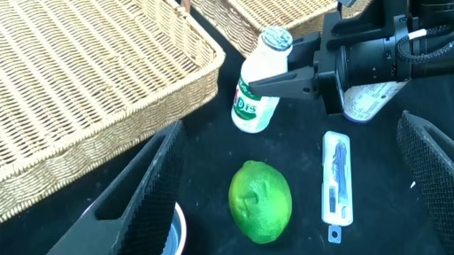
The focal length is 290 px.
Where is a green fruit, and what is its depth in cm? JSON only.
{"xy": [259, 189], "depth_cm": 27.9}
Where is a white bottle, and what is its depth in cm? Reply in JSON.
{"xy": [265, 65], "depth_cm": 28.3}
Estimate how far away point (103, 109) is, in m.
0.334
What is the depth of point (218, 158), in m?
0.350
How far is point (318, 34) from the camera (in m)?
0.314
